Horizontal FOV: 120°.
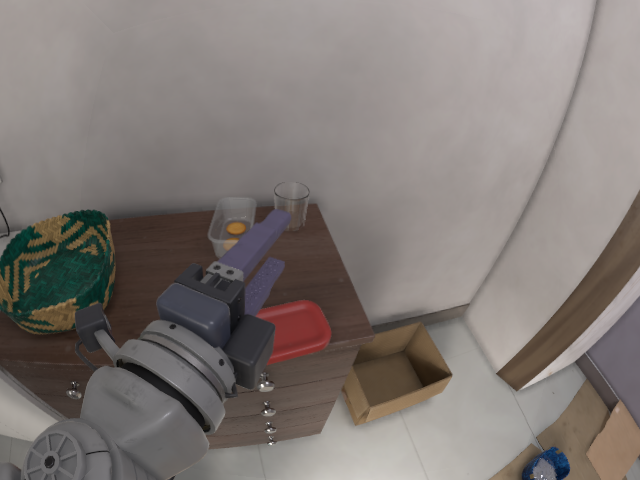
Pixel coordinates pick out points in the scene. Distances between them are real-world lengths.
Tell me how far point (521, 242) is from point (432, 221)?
20.70 inches

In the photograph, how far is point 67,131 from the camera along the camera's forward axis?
504 millimetres

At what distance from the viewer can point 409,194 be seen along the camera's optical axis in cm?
90.0

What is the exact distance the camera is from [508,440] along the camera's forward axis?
1.005m

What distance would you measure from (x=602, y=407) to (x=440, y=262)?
148.4 centimetres

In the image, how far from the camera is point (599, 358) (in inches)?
45.89

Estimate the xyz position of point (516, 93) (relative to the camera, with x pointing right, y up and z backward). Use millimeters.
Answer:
(610, 455, -740)

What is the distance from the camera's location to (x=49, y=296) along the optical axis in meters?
0.456

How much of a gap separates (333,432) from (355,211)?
2.835 feet

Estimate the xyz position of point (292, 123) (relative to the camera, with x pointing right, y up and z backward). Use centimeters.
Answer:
(-6.3, 26.8, -66.9)

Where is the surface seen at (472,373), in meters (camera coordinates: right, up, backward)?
(0.758, -0.664, -1.294)

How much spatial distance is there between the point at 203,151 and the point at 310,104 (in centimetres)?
26.8

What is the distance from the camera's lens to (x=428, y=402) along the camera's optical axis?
1.174 m

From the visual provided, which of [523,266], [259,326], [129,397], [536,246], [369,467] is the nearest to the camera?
[129,397]

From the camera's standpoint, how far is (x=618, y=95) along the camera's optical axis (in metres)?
0.591

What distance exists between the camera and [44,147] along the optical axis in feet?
1.641

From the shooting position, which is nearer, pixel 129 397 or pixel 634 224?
pixel 129 397

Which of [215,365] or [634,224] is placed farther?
[634,224]

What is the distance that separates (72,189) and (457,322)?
5.853 feet

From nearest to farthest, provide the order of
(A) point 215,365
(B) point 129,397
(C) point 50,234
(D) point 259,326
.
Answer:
(B) point 129,397 < (A) point 215,365 < (D) point 259,326 < (C) point 50,234

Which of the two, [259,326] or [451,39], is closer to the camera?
[259,326]

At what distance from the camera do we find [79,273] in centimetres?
51.8

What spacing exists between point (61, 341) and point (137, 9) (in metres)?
0.647
